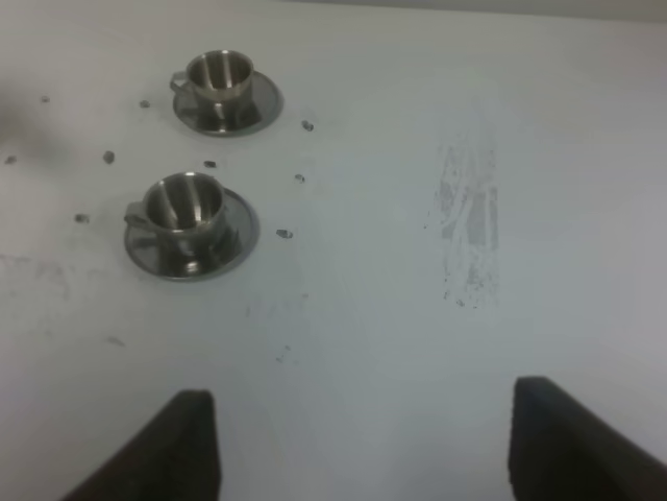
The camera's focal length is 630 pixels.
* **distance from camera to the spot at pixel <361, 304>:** 43.7 centimeters
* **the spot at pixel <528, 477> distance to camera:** 10.9 centimeters
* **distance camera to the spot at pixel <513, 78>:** 60.7 centimeters
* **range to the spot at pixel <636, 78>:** 60.3 centimeters
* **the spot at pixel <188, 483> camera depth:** 10.0 centimeters
